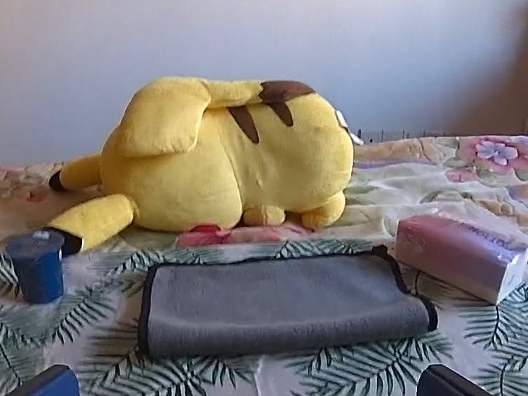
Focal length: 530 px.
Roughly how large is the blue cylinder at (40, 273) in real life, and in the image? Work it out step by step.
Physical size ≈ 7.8 cm
Opposite edges: (31, 233), (48, 303)
Size in the image = √((48 - 31)² + (303 - 233)²) = 72 px
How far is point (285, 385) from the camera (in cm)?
43.8
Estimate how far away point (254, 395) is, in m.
0.425
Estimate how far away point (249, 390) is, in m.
0.430
